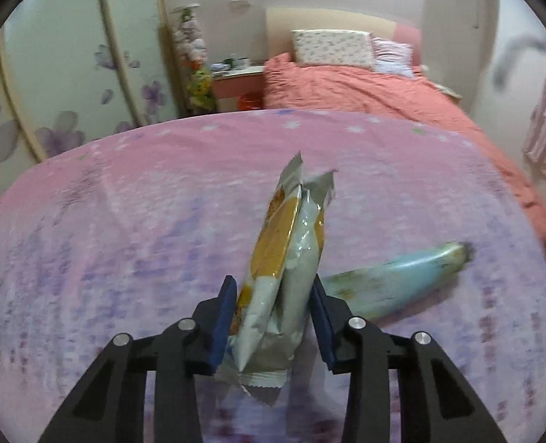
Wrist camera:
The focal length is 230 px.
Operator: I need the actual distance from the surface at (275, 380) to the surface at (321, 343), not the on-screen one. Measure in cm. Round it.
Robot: 3 centimeters
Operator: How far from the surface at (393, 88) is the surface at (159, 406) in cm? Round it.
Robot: 174 centimeters
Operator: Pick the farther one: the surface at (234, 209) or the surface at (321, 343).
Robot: the surface at (234, 209)
